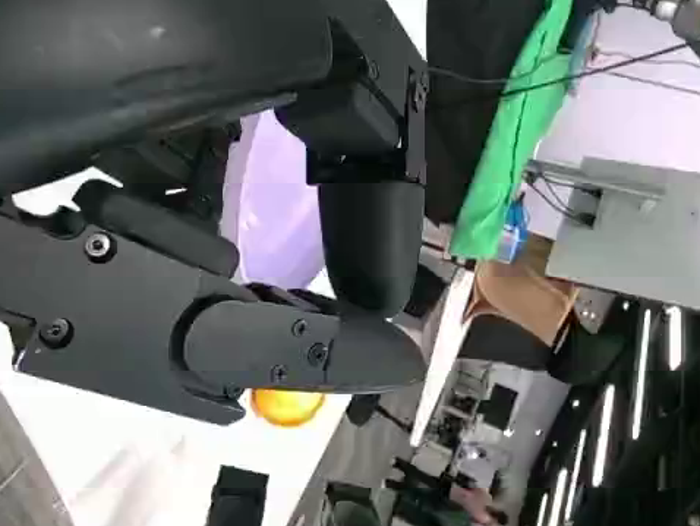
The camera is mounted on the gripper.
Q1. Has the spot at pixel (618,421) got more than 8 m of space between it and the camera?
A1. no

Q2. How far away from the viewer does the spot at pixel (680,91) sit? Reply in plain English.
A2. The spot at pixel (680,91) sits about 1.99 m away.

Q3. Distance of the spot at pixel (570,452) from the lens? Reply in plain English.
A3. I'd estimate 5.53 m.

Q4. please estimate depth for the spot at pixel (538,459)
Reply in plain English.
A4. Around 5.89 m.

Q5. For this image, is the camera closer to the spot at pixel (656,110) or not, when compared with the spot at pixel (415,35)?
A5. no

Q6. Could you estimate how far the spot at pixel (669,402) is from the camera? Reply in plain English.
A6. That's 4.81 m.

